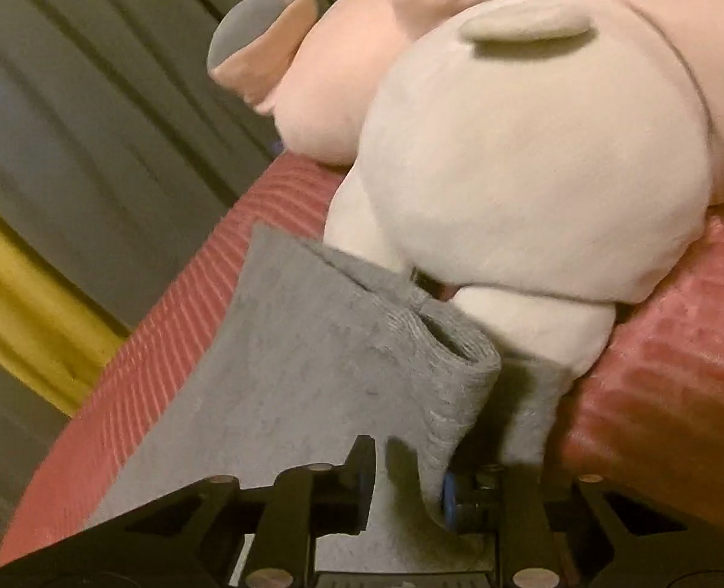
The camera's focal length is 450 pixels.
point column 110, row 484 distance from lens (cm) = 33.2
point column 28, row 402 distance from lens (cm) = 103.7
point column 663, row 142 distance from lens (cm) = 11.2
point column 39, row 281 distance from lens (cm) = 101.9
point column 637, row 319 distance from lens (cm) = 16.3
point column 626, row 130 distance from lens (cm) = 11.3
